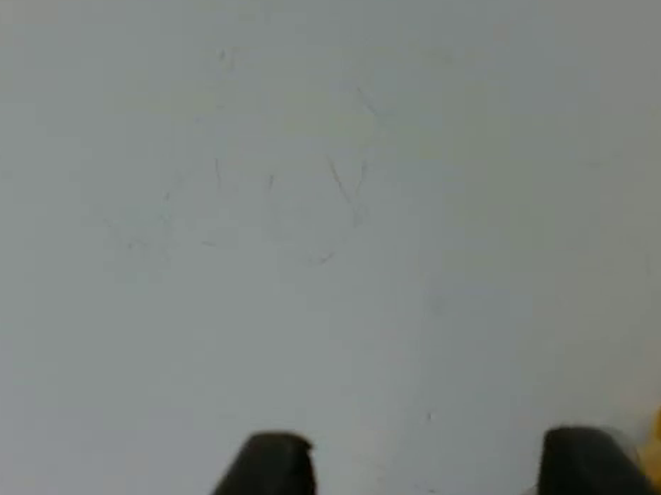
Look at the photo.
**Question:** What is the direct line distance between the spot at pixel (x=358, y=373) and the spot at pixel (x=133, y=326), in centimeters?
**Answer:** 11.3 cm

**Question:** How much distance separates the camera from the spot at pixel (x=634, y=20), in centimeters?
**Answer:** 55.6 cm

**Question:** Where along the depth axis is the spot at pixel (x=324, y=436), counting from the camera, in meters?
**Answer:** 0.656 m

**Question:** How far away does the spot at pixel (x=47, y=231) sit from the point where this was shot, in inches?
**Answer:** 24.1 in

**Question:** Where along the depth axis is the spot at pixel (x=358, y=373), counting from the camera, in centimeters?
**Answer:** 63.9 cm

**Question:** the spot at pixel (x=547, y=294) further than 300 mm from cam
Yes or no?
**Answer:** yes

